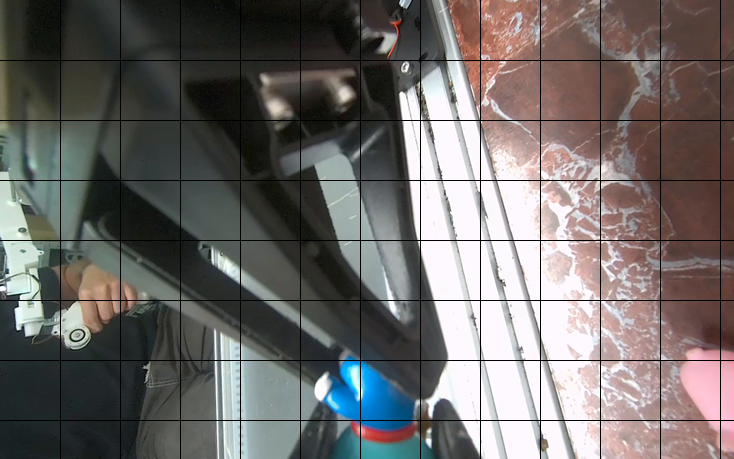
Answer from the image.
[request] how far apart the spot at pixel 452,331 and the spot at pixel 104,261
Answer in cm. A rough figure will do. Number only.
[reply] 24
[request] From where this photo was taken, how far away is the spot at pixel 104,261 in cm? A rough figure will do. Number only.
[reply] 8
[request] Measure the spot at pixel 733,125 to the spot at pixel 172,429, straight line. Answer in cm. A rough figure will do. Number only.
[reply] 102
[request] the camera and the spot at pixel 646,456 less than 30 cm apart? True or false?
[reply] true
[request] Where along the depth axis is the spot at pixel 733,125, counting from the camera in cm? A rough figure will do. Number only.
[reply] 16
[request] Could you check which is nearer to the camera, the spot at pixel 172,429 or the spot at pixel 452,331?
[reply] spot at pixel 452,331
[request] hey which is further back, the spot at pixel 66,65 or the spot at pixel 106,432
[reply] spot at pixel 106,432
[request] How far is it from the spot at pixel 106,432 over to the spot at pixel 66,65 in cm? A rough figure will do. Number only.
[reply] 102
